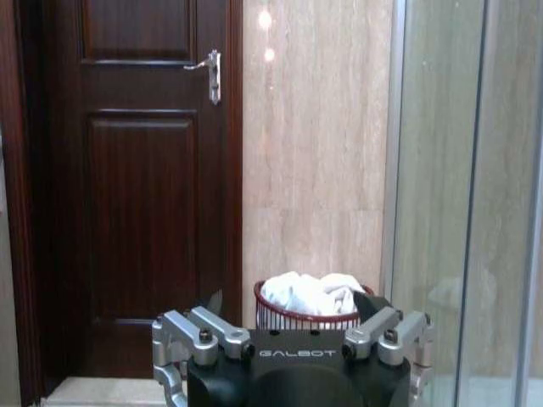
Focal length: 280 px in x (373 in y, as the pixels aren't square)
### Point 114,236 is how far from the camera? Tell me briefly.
Point 114,236 is at a depth of 110.6 cm.

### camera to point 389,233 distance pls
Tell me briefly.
From the lens, point 389,233 is about 95.6 cm away.

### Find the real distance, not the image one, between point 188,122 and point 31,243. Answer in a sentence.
The actual distance between point 188,122 and point 31,243 is close to 66.0 cm.

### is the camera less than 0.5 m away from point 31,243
No.

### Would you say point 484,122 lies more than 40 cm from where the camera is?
Yes.

